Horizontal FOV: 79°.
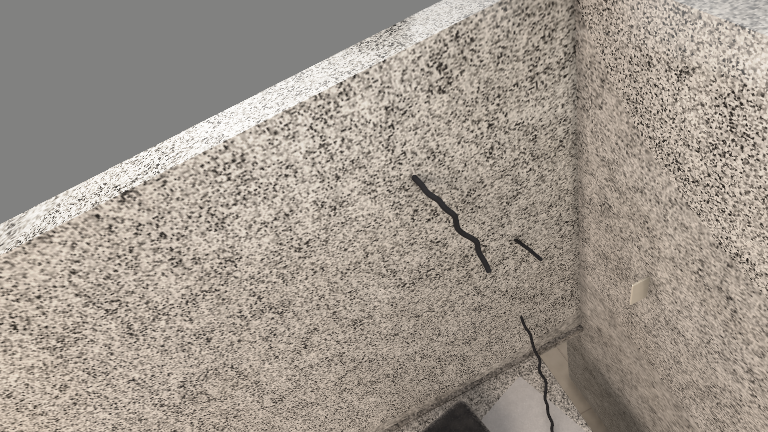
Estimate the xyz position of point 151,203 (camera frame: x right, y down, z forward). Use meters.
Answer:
(-0.484, -0.026, 0.978)

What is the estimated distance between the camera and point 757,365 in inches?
41.61

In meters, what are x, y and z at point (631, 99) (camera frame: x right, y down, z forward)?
(0.536, -0.252, 1.016)

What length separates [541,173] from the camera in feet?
4.452

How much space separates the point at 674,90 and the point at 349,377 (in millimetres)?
1330

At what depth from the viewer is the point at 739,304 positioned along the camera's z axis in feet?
3.321

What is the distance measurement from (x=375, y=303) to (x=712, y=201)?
3.005 feet

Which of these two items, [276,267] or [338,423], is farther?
[338,423]

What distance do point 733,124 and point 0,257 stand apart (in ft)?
4.547

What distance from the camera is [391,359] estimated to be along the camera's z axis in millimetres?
1714

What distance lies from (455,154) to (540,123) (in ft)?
0.810

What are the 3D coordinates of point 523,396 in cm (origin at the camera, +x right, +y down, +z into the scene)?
(59.1, 76.5, 198.8)

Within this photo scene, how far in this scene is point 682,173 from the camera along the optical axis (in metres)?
0.978

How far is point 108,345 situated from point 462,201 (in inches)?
39.14

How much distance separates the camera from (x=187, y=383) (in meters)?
1.388

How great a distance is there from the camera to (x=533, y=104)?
3.869 feet

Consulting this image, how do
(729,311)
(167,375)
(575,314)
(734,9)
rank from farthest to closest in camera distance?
1. (575,314)
2. (167,375)
3. (729,311)
4. (734,9)

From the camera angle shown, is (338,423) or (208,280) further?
(338,423)

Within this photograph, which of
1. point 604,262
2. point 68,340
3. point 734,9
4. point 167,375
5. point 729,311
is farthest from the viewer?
point 604,262

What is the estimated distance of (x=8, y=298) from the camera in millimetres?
999

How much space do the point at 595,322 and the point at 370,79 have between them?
147.6 centimetres

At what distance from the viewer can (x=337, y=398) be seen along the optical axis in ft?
5.753

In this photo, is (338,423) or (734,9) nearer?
(734,9)
